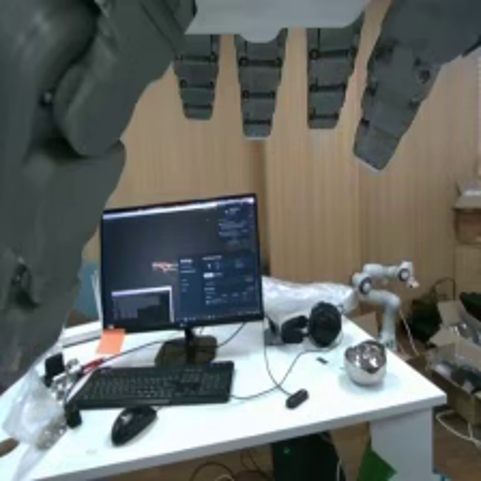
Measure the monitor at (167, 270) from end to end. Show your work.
Physical size ~ 53.4 cm
Opposite edges: (102, 275), (259, 265)
Size in the image = sqrt((259 - 102)**2 + (275 - 265)**2) = 157 px
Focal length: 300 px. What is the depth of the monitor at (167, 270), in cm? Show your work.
Distance from the camera = focal length * physical size / size in the image = 300 * 53.4 / 157 = 102.0 cm
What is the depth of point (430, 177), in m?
3.00
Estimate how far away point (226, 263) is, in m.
1.00
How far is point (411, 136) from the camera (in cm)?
295.6
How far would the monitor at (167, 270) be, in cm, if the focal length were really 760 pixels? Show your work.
Distance from the camera = focal length * physical size / size in the image = 760 * 53.4 / 157 = 258.5 cm
